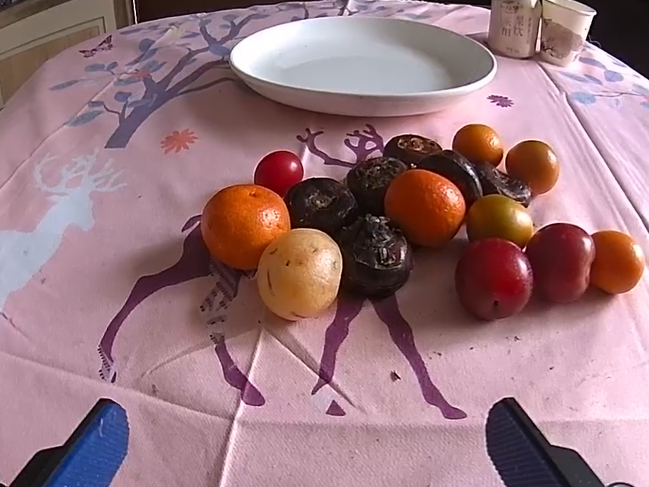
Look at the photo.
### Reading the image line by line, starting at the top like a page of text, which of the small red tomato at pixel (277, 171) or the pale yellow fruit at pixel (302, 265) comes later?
the pale yellow fruit

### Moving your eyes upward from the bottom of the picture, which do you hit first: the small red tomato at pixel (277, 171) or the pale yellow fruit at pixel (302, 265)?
the pale yellow fruit

